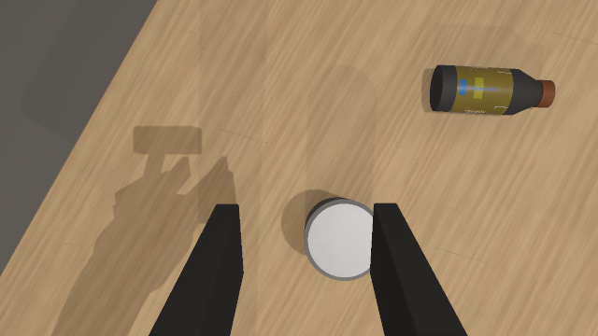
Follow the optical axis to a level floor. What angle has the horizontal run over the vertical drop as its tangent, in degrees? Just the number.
3
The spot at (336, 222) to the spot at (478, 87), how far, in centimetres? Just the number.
21.3
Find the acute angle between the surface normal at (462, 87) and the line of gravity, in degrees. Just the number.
8
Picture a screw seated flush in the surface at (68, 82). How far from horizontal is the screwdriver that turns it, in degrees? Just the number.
90
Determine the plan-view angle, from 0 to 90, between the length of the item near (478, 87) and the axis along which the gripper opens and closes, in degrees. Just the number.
4
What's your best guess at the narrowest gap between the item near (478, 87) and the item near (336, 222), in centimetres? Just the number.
13.3
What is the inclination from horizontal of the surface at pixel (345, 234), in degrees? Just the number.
0
